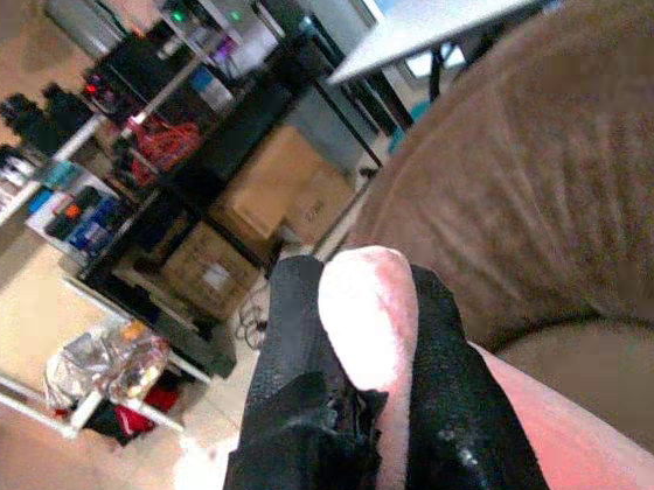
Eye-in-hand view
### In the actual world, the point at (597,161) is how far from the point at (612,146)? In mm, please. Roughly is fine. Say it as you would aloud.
Twenty-one millimetres

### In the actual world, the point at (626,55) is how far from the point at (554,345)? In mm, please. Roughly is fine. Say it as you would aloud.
Three hundred seventy-four millimetres

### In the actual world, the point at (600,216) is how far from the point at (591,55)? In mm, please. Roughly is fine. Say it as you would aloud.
One hundred sixty-two millimetres

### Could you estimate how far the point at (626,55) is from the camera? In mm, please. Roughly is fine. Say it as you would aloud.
Four hundred thirty-four millimetres

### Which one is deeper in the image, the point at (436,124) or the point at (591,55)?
The point at (436,124)

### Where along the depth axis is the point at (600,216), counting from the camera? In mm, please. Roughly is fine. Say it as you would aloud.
Four hundred ninety-eight millimetres

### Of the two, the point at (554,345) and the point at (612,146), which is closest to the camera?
The point at (612,146)

